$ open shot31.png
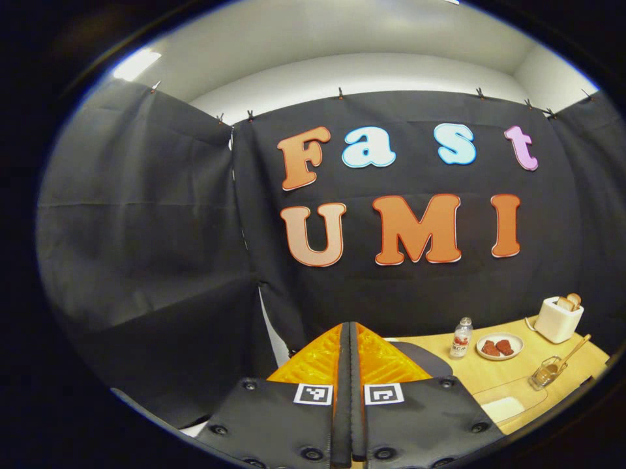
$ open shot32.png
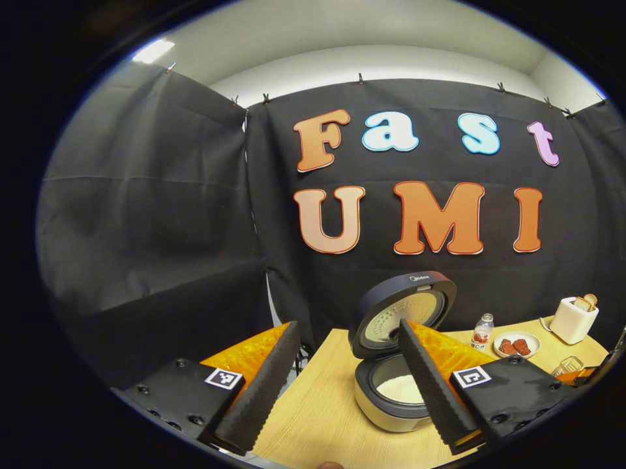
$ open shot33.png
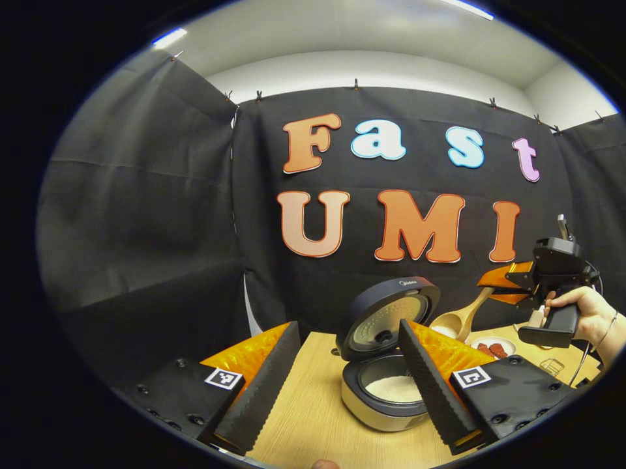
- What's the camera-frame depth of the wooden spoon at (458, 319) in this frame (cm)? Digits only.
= 25.6
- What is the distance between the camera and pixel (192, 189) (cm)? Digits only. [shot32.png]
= 67.3
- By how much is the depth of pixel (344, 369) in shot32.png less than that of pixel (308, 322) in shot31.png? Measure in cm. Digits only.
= 50.7
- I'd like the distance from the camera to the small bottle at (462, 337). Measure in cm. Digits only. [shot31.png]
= 44.4
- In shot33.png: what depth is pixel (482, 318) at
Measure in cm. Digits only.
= 62.8
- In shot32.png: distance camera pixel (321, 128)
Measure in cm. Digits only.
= 81.5
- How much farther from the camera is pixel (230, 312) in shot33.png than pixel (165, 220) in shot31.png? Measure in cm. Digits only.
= 20.6
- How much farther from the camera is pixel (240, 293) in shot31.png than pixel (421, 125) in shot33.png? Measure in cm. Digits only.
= 21.8
